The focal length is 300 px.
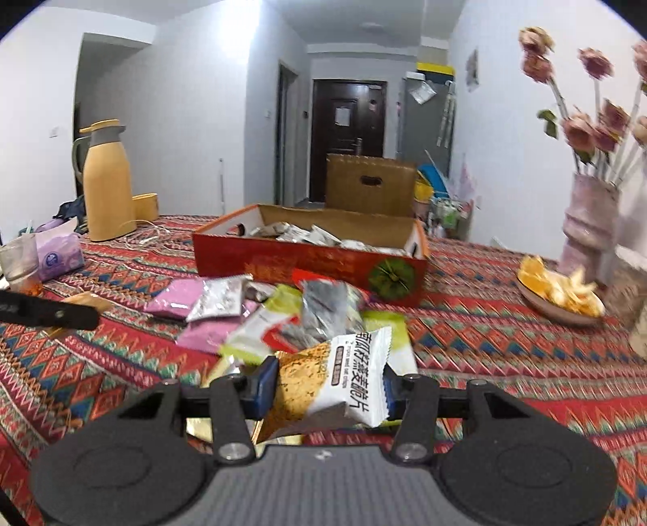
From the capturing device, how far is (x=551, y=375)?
25.1 centimetres

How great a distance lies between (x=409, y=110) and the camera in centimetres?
251.9

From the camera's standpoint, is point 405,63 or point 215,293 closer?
point 215,293

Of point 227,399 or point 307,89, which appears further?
point 307,89

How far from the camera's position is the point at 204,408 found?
0.084 metres

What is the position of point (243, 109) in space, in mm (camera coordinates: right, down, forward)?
(-776, -1725, 2405)

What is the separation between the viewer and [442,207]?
1.854 m

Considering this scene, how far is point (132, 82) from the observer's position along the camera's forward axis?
2.372m

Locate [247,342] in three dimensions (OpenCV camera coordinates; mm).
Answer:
(-62, 40, 234)

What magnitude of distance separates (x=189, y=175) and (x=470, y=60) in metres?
2.891

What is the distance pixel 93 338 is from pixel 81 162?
4687 mm

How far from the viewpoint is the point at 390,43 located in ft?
10.429

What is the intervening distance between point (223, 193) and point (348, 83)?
2.864 metres

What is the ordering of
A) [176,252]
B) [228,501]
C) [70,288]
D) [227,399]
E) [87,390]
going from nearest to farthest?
[228,501]
[227,399]
[87,390]
[70,288]
[176,252]

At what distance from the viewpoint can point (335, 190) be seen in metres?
1.253

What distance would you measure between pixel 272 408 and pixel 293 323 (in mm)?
131

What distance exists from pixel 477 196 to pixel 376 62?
3.482 m

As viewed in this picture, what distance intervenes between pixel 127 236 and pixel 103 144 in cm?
25.2

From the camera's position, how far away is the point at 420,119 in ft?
8.305

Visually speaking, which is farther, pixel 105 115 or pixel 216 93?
pixel 105 115

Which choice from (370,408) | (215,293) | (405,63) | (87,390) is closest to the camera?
(370,408)

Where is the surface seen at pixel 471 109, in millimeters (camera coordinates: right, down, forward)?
(1124, -1405, 1801)

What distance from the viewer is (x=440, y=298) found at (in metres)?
0.405
